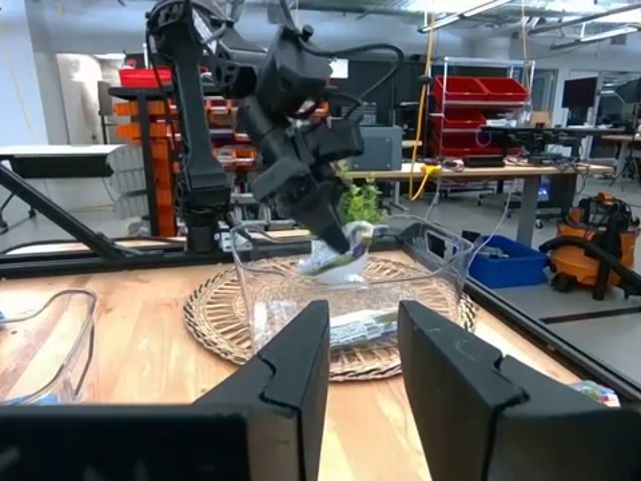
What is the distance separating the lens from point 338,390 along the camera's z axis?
1.322 feet

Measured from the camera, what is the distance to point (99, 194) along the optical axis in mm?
3540

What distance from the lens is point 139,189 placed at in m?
2.996

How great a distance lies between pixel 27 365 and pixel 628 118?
20.340ft

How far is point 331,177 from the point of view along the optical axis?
1.565ft

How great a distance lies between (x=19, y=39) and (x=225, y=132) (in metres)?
3.564

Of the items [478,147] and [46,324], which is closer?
[46,324]

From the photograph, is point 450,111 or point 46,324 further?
point 450,111

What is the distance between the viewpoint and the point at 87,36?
181.10 inches

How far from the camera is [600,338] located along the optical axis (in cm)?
229.9

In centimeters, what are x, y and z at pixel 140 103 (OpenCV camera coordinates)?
(-109.1, -83.2, 262.9)

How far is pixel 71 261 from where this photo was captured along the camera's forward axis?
2.434 ft

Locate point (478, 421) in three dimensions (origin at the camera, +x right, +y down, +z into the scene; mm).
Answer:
(24, 27, 65)

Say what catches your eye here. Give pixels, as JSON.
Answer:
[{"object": "bowl", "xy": [281, 318]}]

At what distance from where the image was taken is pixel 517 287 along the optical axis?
9.873ft

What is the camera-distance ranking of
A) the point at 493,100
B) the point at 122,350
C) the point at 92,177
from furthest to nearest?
the point at 493,100
the point at 92,177
the point at 122,350

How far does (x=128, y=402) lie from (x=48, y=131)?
5.253 metres

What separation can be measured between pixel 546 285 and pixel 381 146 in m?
1.556
